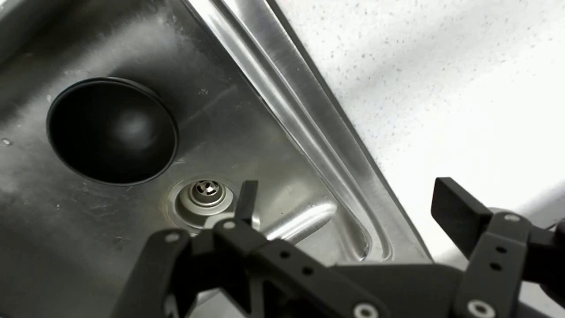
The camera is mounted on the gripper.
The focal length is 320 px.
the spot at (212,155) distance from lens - 17 inches
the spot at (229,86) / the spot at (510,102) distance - 12 inches
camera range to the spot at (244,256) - 4 inches
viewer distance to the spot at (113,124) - 15 inches
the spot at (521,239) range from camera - 4 inches
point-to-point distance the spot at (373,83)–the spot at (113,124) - 12 inches
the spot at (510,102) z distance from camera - 13 inches
